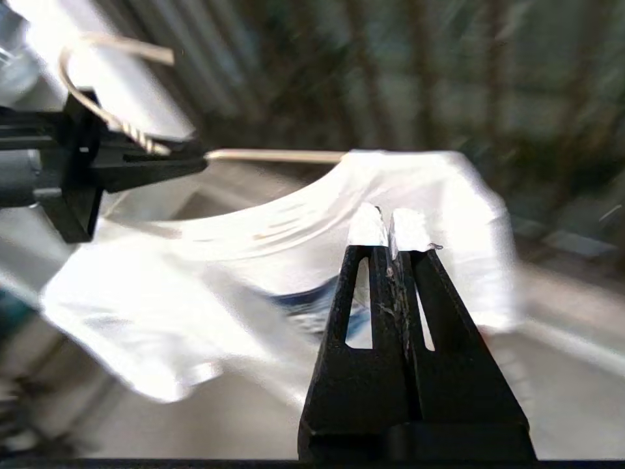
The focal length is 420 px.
range to pixel (583, 306):
92 cm
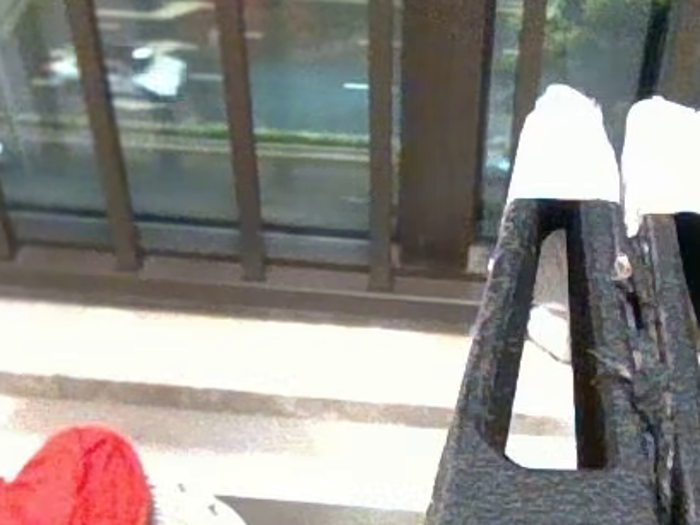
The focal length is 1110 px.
range to pixel (302, 36):
102 cm
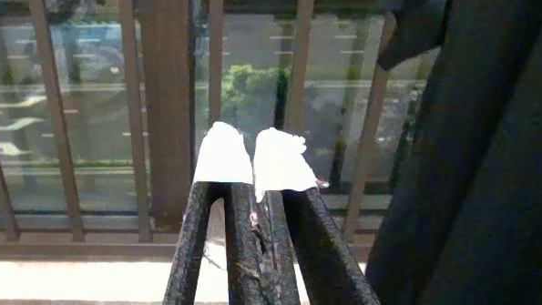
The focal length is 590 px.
range to pixel (3, 45):
91 cm
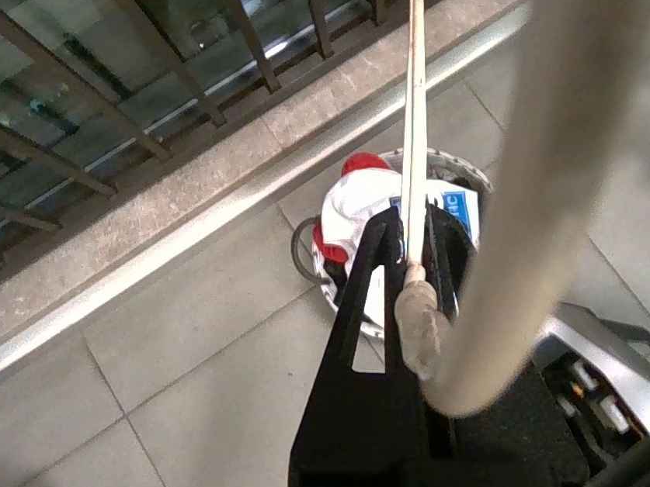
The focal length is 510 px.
range to the laundry basket at (462, 173):
97 cm
